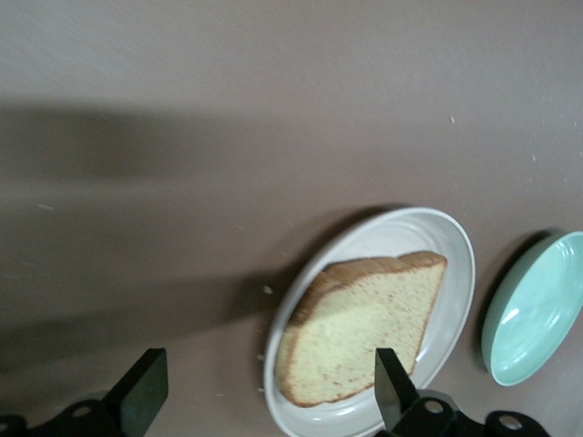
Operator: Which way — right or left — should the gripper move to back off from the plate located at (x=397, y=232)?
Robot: left
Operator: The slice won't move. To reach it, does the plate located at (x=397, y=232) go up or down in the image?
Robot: down
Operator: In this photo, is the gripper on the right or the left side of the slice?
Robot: left
